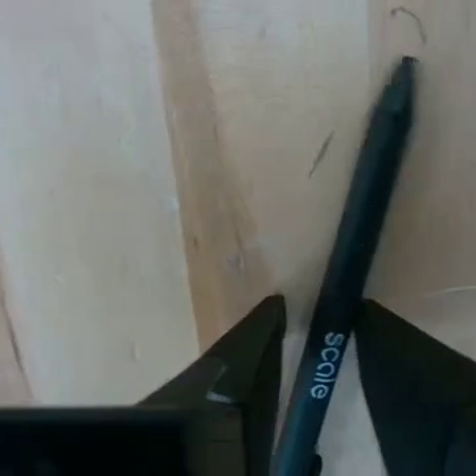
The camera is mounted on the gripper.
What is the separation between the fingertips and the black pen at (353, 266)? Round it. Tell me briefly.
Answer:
Something like 2 centimetres.
